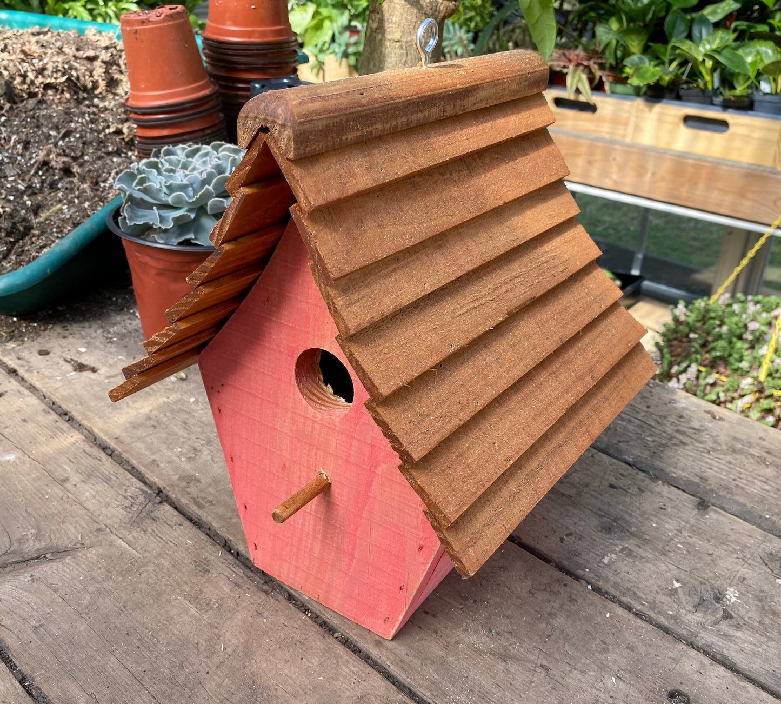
**Tell me how wide the wooden perch dowel is. (Unit: m) Format: JSON**
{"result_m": 0.007}

